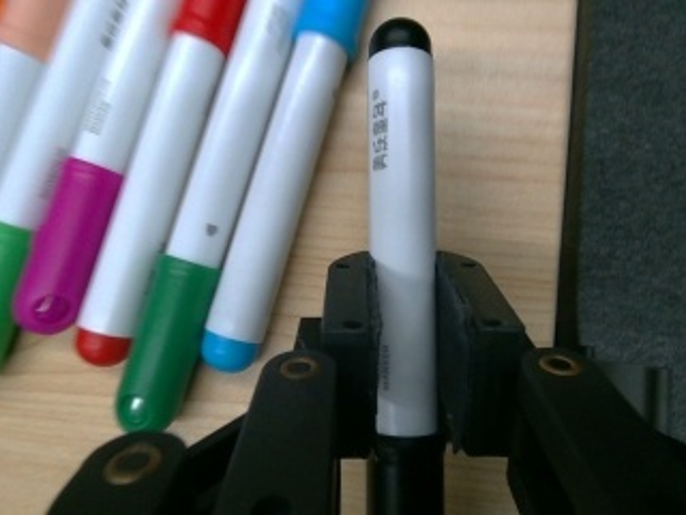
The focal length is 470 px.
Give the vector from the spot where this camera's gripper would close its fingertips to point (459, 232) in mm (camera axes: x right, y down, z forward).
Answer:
(19, -13, 16)

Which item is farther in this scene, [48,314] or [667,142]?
[667,142]

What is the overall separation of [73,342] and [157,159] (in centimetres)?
5.3

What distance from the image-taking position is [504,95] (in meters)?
0.13

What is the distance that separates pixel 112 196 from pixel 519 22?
12.4 centimetres

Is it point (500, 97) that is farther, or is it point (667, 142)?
point (667, 142)

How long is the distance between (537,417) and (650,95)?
0.92 metres

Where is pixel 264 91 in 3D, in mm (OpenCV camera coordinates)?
(-21, -45, 126)

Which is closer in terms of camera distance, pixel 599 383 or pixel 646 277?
pixel 599 383

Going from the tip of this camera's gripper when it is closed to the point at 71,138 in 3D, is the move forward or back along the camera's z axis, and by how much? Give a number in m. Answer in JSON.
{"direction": "forward", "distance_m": 0.019}

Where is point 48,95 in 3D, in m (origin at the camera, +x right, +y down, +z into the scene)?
(-0.080, -0.044, 0.130)

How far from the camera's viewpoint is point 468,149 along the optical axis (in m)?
0.13

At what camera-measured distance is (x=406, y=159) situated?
0.289 feet

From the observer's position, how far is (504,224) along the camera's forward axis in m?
0.13

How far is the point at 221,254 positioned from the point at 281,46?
0.191 feet

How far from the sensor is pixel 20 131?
0.13 m

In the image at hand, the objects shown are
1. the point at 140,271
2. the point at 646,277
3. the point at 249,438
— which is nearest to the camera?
the point at 249,438

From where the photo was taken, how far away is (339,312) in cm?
7.7

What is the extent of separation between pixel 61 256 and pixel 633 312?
0.84 metres

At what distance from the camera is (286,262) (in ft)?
0.44

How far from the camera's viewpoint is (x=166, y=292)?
0.399 ft

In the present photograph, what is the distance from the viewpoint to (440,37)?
0.13 m

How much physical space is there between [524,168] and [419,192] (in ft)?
0.18

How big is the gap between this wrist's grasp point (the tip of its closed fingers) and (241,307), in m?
0.04

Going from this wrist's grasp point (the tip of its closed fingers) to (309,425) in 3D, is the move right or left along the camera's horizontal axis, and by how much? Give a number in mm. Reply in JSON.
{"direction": "left", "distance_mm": 18}

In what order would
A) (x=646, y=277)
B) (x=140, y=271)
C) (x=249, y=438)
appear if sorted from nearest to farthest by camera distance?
(x=249, y=438)
(x=140, y=271)
(x=646, y=277)

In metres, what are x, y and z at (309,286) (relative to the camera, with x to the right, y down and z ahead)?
(-0.009, 0.008, 0.132)
